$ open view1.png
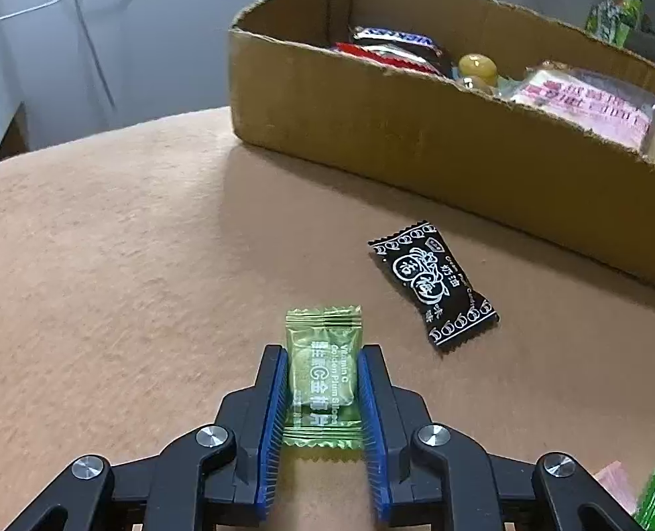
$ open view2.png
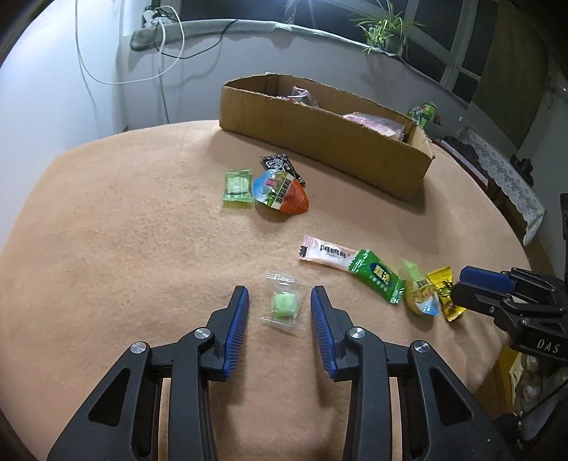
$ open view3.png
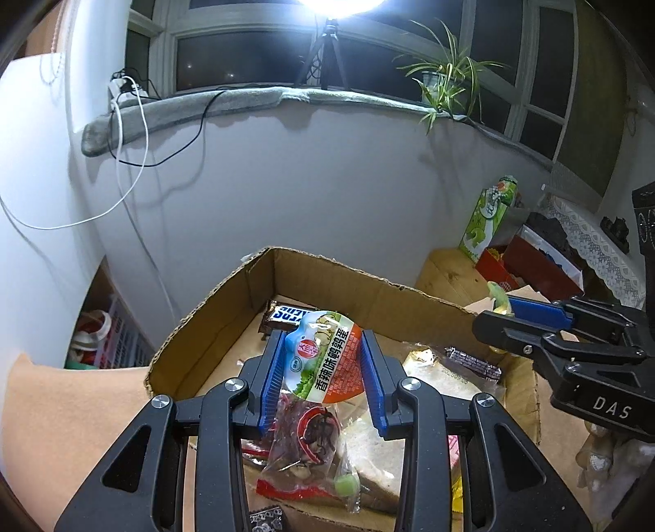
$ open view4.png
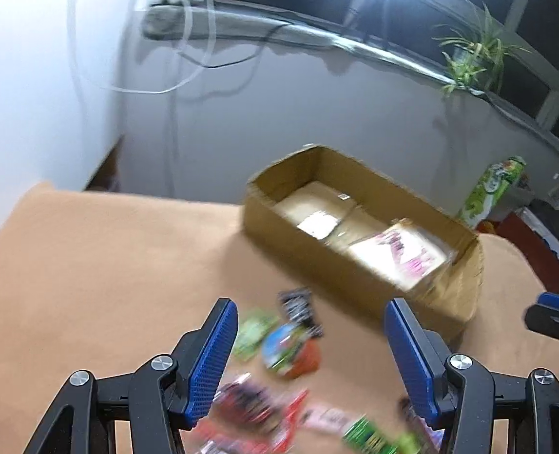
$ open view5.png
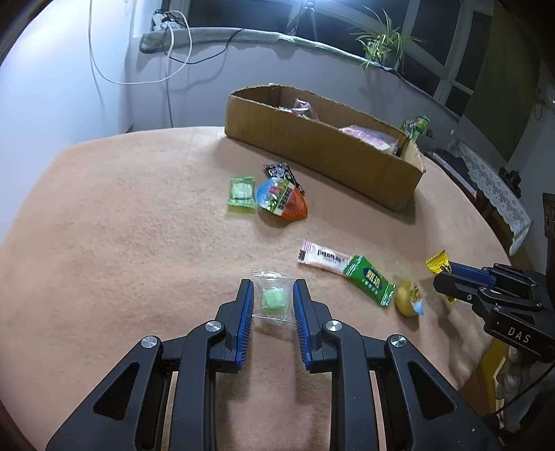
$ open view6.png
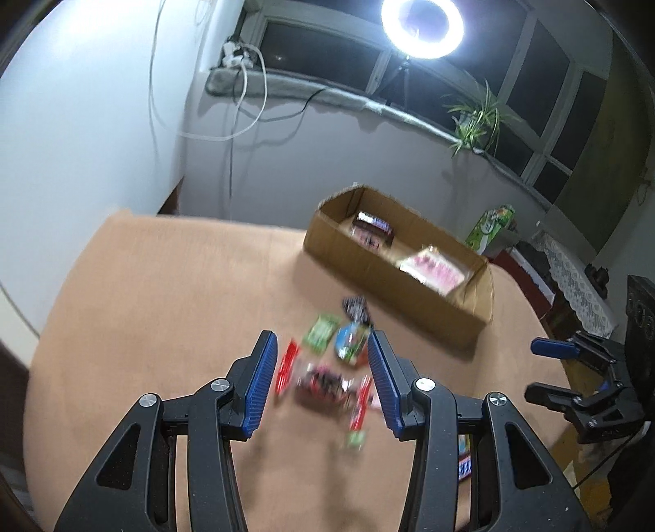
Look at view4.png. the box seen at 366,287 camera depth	26 centimeters
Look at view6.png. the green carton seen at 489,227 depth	85 centimeters
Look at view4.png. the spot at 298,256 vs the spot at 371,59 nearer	the spot at 298,256
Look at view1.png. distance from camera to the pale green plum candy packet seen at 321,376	12 centimeters
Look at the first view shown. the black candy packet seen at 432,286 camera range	14 centimeters
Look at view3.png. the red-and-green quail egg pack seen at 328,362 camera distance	10 centimeters
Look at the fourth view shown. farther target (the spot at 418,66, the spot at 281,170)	the spot at 418,66
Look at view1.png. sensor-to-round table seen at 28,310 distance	13 centimeters
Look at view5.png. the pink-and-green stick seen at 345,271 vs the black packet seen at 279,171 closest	the pink-and-green stick
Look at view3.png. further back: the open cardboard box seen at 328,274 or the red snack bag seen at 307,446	the open cardboard box
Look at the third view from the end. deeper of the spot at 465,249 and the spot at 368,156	the spot at 368,156
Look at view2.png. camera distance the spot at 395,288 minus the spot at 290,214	-4 centimeters
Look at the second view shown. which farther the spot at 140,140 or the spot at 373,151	the spot at 140,140
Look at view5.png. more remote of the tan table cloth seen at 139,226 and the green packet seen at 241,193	the green packet
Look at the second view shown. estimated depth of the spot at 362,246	17 centimeters
